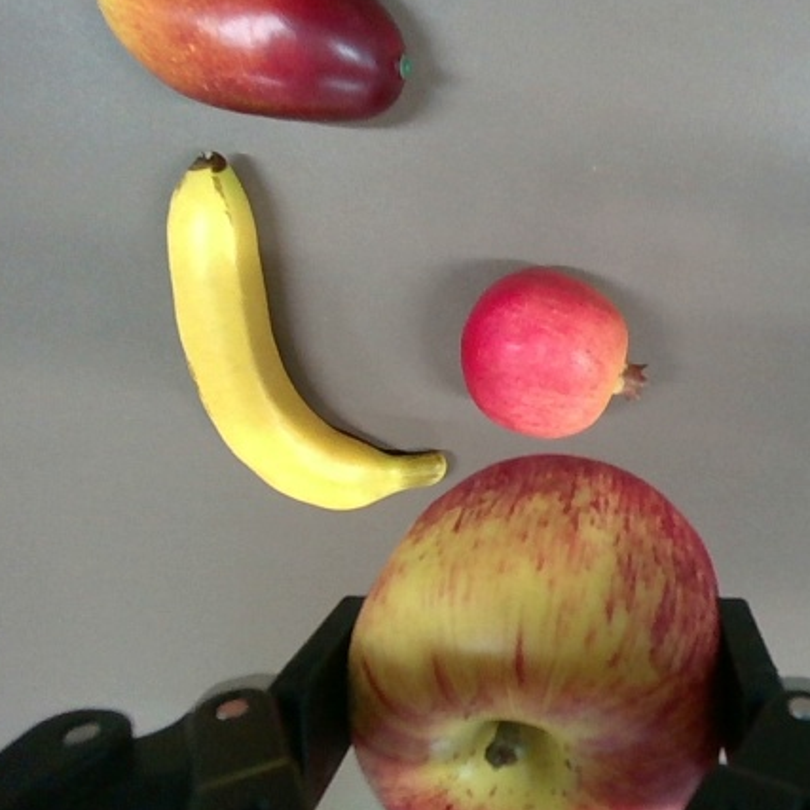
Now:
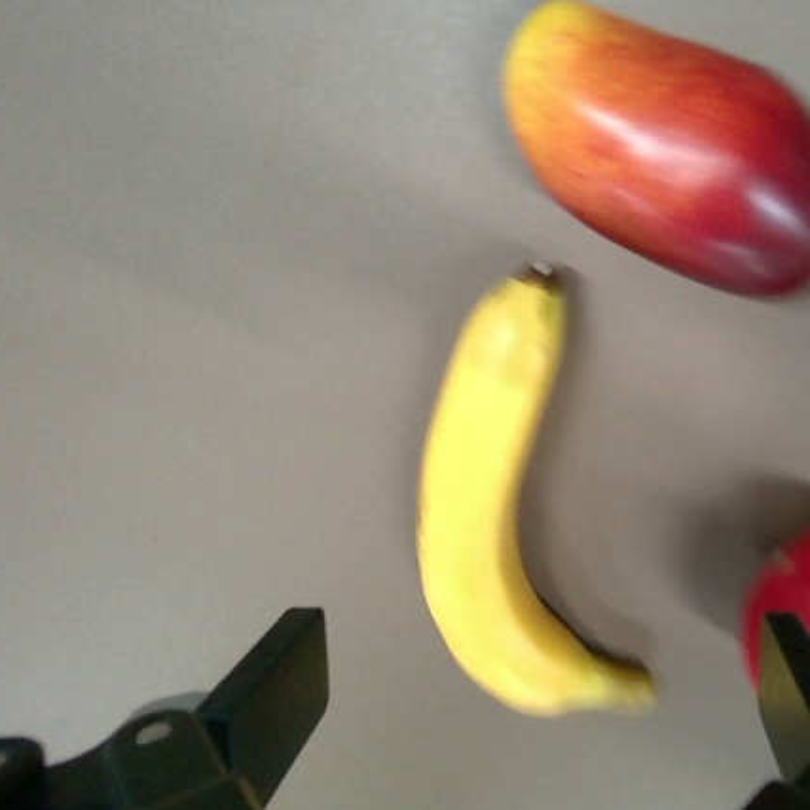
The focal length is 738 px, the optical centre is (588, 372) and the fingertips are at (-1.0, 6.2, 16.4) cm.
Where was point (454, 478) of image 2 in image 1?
[205, 341]
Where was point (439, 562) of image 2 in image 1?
[225, 414]
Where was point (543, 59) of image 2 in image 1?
out of view
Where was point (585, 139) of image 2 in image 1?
[168, 33]
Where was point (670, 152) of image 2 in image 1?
[232, 23]
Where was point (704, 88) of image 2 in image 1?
out of view
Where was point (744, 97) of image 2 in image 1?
out of view
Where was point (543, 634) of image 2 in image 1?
[338, 449]
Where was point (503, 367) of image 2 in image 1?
[205, 238]
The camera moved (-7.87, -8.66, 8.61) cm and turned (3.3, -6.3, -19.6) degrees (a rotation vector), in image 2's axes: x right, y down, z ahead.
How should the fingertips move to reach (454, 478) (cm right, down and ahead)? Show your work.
Match in image 1: (205, 341)
Lens distortion: small
Without the rotation = (205, 341) rotated by (-3.3, 6.3, 19.6) degrees = (326, 276)
Disparity in y = 276 - 478 = -202 px
Pixels from centre = 276 - 372 = -96 px
Depth = (focal length · move down - pixels from centre · move ahead) / disparity = (738 · (-8.66) - (-96) · 8.61) / (-202) = (-6391.08 - (-826.56)) / (-202) = -5564.52 / (-202) = 27.5 cm
Right of the camera = (x - centre x) · depth / focal length = (454 - 588) · 27.5 / 738 = -5.0 cm
Down from the camera = (y - centre y) · depth / focal length = (478 - 372) · 27.5 / 738 = 3.9 cm
From the fingertips = (right, down, depth) - fingertips = (-5.0, 3.9, 27.5) - (-1.0, 6.2, 16.4) = (-4.0, -2.3, 11.1) cm
If I closed now, would that point be between the fingertips? no
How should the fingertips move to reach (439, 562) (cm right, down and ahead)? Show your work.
Match in image 1: (225, 414)
Lens distortion: small
Without the rotation = (225, 414) rotated by (-3.3, 6.3, 19.6) degrees = (319, 348)
Disparity in y = 348 - 562 = -214 px
Pixels from centre = 348 - 372 = -24 px
Depth = (focal length · move down - pixels from centre · move ahead) / disparity = (738 · (-8.66) - (-24) · 8.61) / (-214) = (-6391.08 - (-206.64)) / (-214) = -6184.44 / (-214) = 28.9 cm
Right of the camera = (x - centre x) · depth / focal length = (439 - 588) · 28.9 / 738 = -5.8 cm
Down from the camera = (y - centre y) · depth / focal length = (562 - 372) · 28.9 / 738 = 7.4 cm
From the fingertips = (right, down, depth) - fingertips = (-5.8, 7.4, 28.9) - (-1.0, 6.2, 16.4) = (-4.8, 1.2, 12.5) cm
If I closed now, would that point be between the fingertips? no
